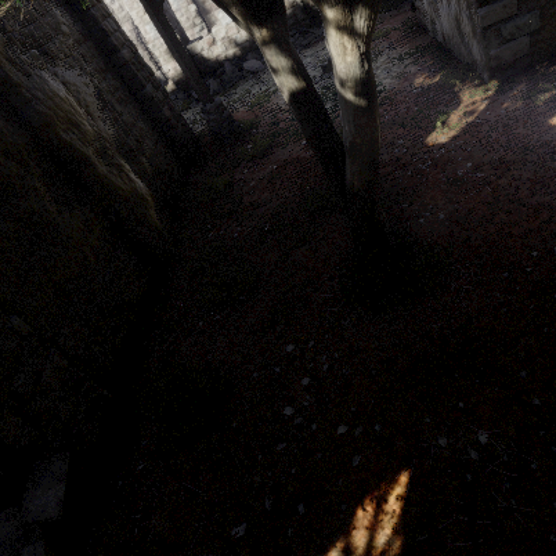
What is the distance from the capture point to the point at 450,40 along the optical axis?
1045 cm

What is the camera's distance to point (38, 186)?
282 inches

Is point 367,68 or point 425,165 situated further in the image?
point 425,165

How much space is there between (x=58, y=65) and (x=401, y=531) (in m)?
10.0

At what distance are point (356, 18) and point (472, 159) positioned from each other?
4700 mm

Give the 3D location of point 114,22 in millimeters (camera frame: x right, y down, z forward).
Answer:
(-4389, -6875, 11577)

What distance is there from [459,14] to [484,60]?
51.8 inches

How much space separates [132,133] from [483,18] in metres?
8.34

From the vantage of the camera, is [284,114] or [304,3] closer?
[284,114]

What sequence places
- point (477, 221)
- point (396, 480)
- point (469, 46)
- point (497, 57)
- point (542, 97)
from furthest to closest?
point (469, 46)
point (497, 57)
point (542, 97)
point (477, 221)
point (396, 480)

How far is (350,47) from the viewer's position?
376 cm

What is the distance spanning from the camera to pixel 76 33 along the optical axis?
10.2 meters

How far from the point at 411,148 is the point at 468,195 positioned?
217 centimetres

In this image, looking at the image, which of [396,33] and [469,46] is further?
[396,33]

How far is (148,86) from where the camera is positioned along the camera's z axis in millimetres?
12033

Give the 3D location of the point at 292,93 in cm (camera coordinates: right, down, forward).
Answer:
(17, -217, 500)

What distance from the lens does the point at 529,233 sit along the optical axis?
5.74 metres

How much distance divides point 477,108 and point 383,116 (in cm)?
225

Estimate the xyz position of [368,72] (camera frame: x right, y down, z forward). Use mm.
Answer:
(864, -1955, 4006)

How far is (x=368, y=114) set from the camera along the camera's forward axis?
436 centimetres

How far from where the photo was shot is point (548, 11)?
25.8 feet

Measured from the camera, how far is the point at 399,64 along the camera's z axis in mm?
11834

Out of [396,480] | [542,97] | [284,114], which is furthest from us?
[284,114]
